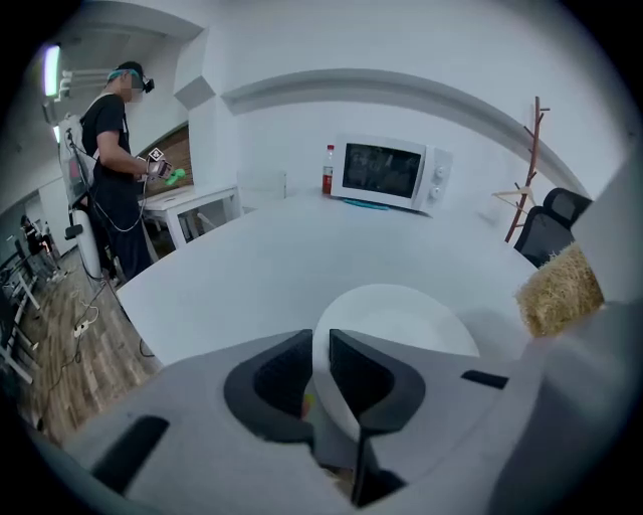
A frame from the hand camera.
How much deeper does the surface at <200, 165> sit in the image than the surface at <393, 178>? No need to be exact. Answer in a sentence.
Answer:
Seen from the camera, the surface at <200, 165> lies further off than the surface at <393, 178> by about 48cm.
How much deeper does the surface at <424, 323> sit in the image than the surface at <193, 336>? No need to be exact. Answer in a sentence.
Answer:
Seen from the camera, the surface at <424, 323> lies further off than the surface at <193, 336> by about 3cm.
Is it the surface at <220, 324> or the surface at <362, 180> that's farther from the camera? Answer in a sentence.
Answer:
In this photo, of the surface at <220, 324> and the surface at <362, 180>, the more distant one is the surface at <362, 180>.
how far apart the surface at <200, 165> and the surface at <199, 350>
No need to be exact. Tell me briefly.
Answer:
The surface at <200, 165> and the surface at <199, 350> are 155cm apart.
